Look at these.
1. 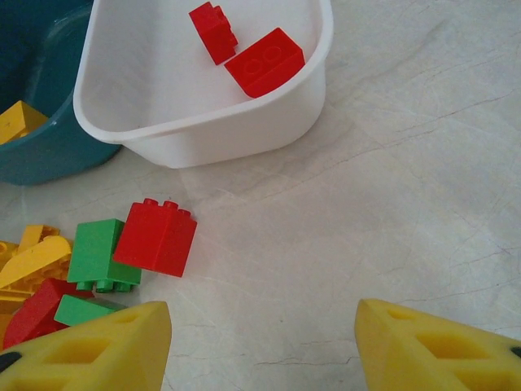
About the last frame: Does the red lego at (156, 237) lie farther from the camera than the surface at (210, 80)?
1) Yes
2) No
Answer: 2
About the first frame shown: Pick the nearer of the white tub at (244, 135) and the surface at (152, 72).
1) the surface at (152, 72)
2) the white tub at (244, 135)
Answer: 2
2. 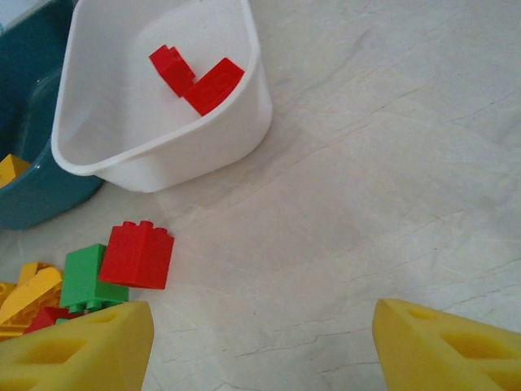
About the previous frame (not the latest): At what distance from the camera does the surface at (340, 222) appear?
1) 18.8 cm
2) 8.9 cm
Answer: 1
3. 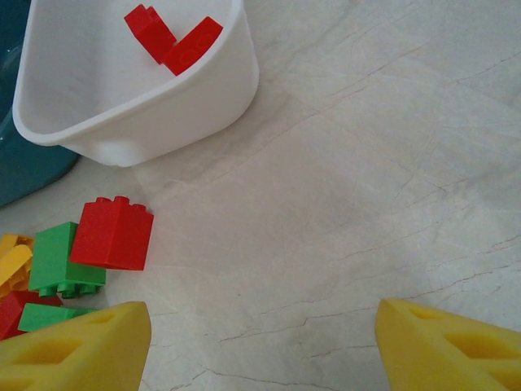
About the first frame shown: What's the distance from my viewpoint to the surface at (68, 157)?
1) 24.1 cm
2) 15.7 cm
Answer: 1
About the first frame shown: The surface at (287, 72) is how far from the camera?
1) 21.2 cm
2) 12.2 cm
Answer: 1
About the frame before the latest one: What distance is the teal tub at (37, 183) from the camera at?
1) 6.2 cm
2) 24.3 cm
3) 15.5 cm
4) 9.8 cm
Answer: 2
